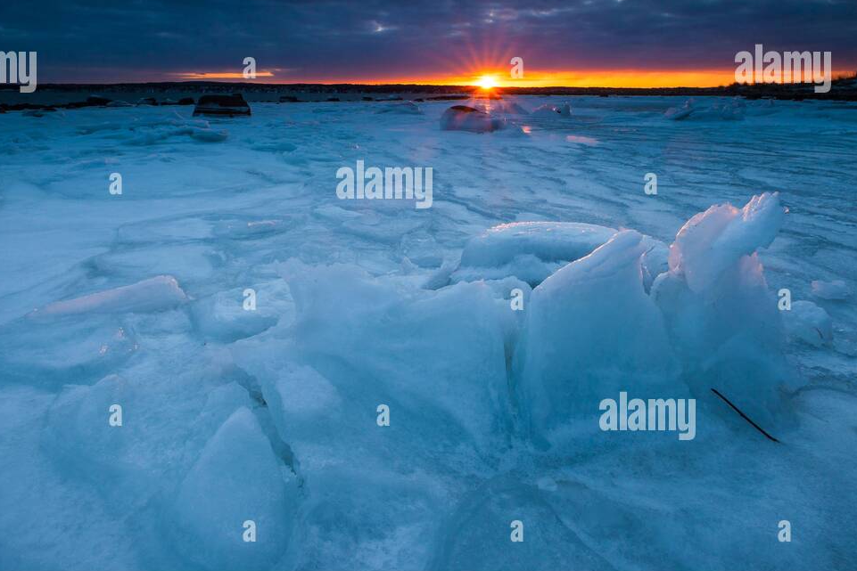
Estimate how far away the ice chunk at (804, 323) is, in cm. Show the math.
Opposite edges: (783, 322), (831, 322)
True size: about 23.7 cm
Size in pixels = 831 - 783 = 48 px
Focal length: about 490 px
Distance = focal length * true size / size in pixels = 490 * 23.7 / 48 = 241.9 cm
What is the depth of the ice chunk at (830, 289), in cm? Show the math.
Opposite edges: (811, 289), (849, 290)
True size: about 22.4 cm
Size in pixels = sqrt((849 - 811)^2 + (290 - 289)^2) = 38 px
Distance = focal length * true size / size in pixels = 490 * 22.4 / 38 = 288.8 cm
